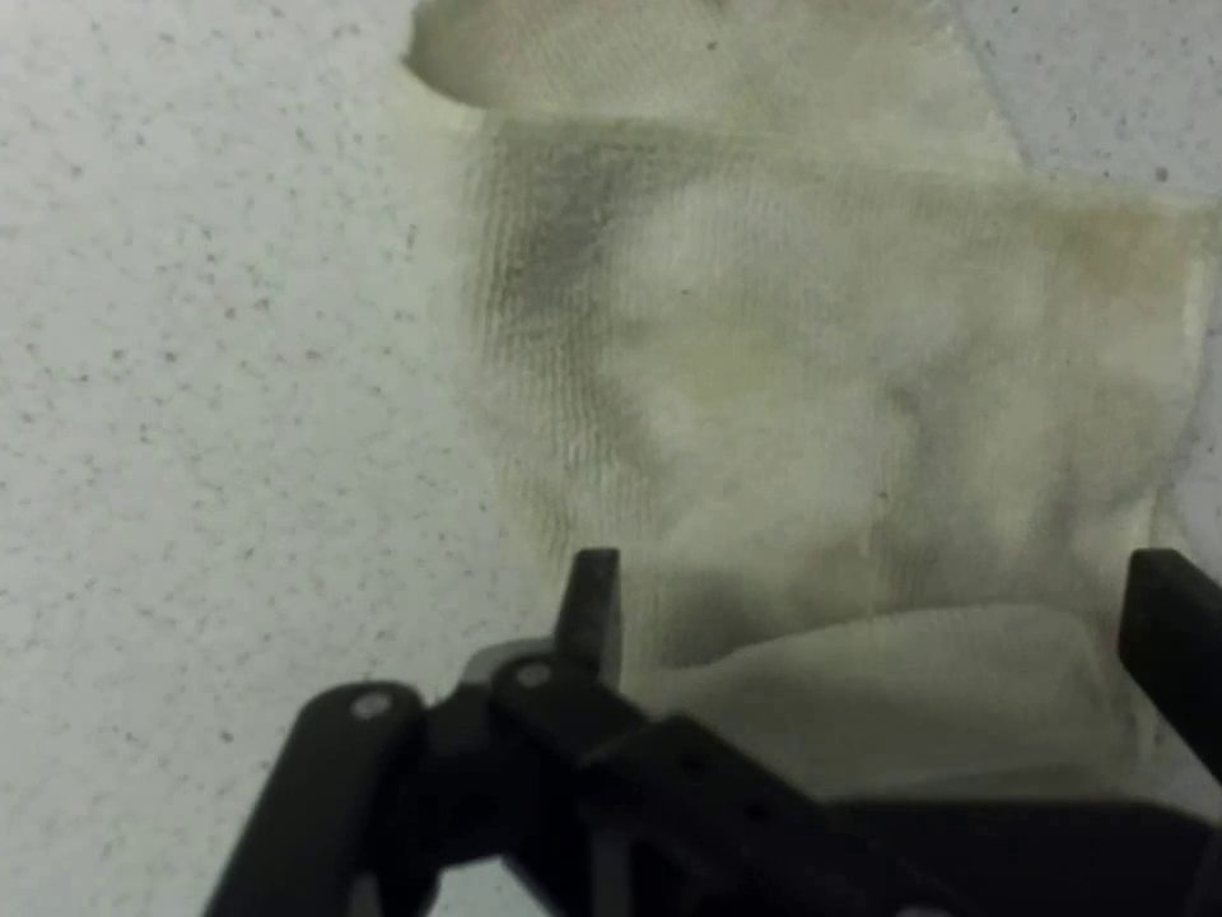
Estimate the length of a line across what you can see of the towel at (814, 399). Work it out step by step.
Real size ≈ 15.3 cm
Edges: (457, 399), (1195, 399)
Apparent size = 1195 - 457 = 738 px
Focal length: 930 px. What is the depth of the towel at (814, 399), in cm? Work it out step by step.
Distance = focal length × real size / apparent size = 930 × 15.3 / 738 = 19.3 cm
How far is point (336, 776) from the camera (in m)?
0.096
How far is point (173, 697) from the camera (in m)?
0.198
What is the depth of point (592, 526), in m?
0.188
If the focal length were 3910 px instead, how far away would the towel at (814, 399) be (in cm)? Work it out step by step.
Distance = focal length × real size / apparent size = 3910 × 15.3 / 738 = 81.1 cm
